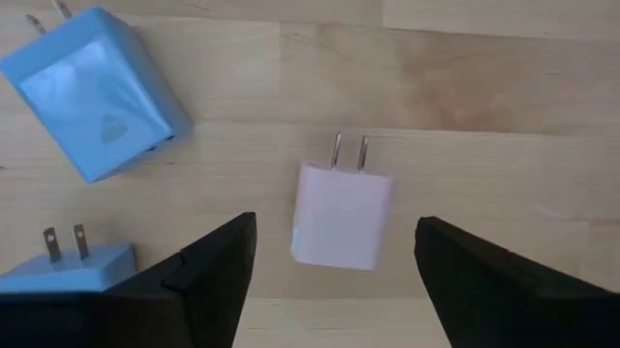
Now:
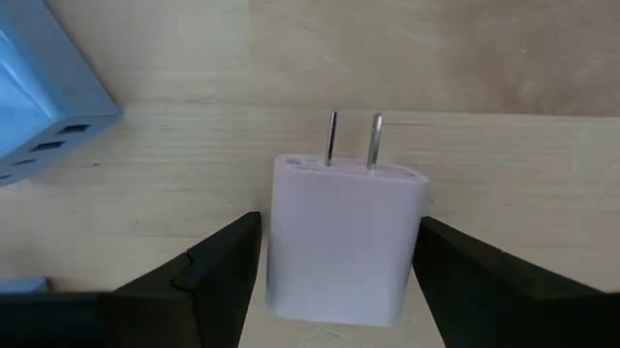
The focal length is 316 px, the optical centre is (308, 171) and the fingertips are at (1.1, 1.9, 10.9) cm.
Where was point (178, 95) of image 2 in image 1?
[232, 115]
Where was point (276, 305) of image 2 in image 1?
[299, 251]
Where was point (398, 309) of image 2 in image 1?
[377, 258]
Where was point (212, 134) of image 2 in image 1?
[253, 142]
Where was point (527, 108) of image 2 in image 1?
[457, 127]
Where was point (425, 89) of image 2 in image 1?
[392, 114]
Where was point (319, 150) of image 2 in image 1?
[327, 156]
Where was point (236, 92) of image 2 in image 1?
[270, 114]
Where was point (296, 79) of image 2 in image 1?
[309, 105]
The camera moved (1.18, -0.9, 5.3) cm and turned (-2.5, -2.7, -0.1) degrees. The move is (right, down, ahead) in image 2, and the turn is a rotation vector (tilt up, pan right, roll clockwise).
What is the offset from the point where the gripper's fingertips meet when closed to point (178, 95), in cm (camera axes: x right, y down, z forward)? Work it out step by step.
Same point in image 1: (232, 115)
Lens distortion: small
Without the rotation = (232, 115) rotated by (2.5, 2.7, 0.1) degrees = (247, 101)
Shift in x = 247 - 178 = 69 px
Pixels from centre = 247 - 308 = -61 px
Depth = (focal length × move right - pixels from centre × move ahead) / shift = (316 × 1.18 - (-61) × 5.3) / 69 = (372.88 - (-323.3)) / 69 = 696.18 / 69 = 10.1 cm
Right of the camera = (x - centre x) × depth / focal length = (178 - 308) × 10.1 / 316 = -4.2 cm
Down from the camera = (y - centre y) × depth / focal length = (95 - 171) × 10.1 / 316 = -2.4 cm
From the fingertips = (right, down, depth) - fingertips = (-4.2, -2.4, 10.1) - (1.1, 1.9, 10.9) = (-5.3, -4.3, -0.8) cm
Between the fingers? no
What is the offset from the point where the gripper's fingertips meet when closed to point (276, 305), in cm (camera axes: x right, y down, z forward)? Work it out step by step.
Same point in image 1: (299, 251)
Lens distortion: small
Without the rotation = (299, 251) rotated by (2.5, 2.7, 0.1) degrees = (314, 236)
Shift in y = 236 - 305 = -69 px
Pixels from centre = 236 - 171 = 65 px
Depth = (focal length × move down - pixels from centre × move ahead) / shift = (316 × (-0.9) - 65 × 5.3) / (-69) = (-284.4 - 344.5) / (-69) = -628.9 / (-69) = 9.1 cm
Right of the camera = (x - centre x) × depth / focal length = (276 - 308) × 9.1 / 316 = -0.9 cm
Down from the camera = (y - centre y) × depth / focal length = (305 - 171) × 9.1 / 316 = 3.9 cm
From the fingertips = (right, down, depth) - fingertips = (-0.9, 3.9, 9.1) - (1.1, 1.9, 10.9) = (-2.0, 2.0, -1.8) cm
Between the fingers? maybe
